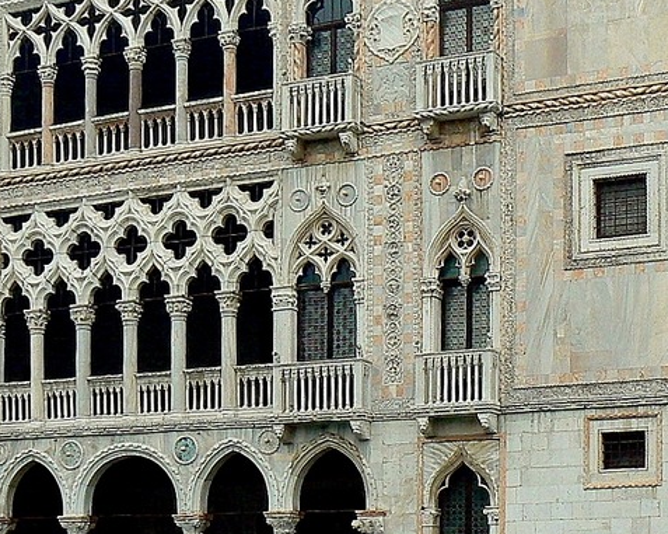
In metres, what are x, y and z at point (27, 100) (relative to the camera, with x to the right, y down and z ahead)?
(-4.91, -2.67, 33.58)

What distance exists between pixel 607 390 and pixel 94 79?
9833mm

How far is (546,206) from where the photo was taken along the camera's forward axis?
2799cm

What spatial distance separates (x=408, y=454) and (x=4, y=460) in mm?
7233

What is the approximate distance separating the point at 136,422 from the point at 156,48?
18.9 feet

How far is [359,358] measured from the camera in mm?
29107

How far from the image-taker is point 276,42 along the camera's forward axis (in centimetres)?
3042

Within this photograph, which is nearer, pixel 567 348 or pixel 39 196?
pixel 567 348

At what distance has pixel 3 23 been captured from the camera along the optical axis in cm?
3345

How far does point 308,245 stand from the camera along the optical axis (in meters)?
30.0

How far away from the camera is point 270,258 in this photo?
3024 cm

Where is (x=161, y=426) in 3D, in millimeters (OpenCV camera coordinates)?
(-2536, 2350, 31065)

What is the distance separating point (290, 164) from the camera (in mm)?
30154

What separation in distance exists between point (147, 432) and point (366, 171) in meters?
5.25

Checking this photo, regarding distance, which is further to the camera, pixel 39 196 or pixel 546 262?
pixel 39 196

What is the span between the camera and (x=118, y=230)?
31831mm

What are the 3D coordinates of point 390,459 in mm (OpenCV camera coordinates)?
(765, 2625, 28981)

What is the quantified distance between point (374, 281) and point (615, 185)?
371 cm

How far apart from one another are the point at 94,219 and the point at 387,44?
5658 mm

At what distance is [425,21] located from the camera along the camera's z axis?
2917 centimetres

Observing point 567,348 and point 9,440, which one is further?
point 9,440
